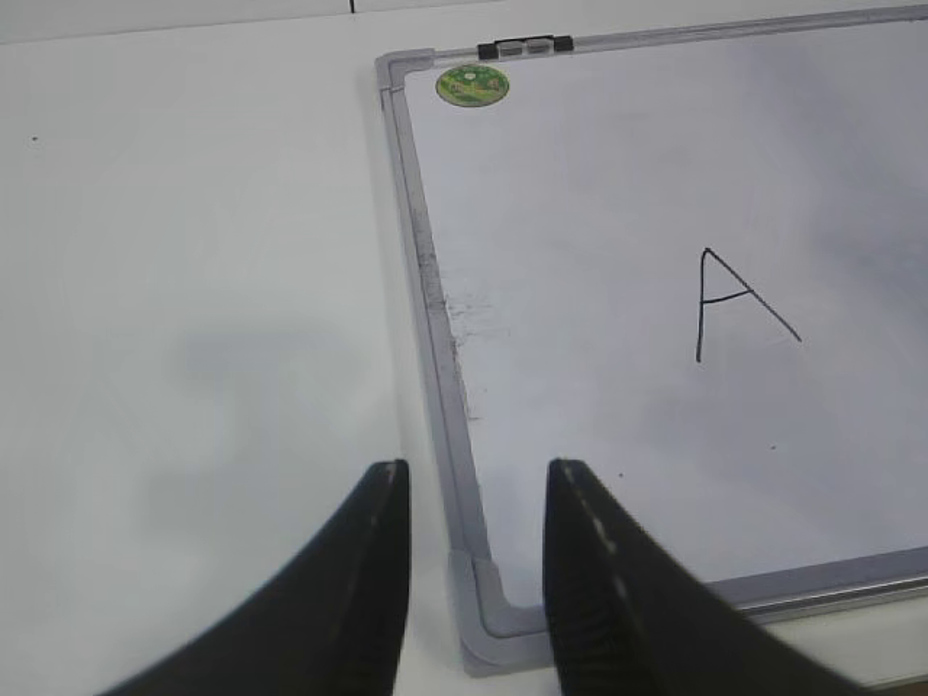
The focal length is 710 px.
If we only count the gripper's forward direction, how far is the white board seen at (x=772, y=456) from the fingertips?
Something like 199 millimetres.
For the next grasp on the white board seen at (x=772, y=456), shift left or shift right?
Right, judging by the image.
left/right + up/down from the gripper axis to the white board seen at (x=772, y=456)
Shift 143 millimetres to the right and 106 millimetres down.
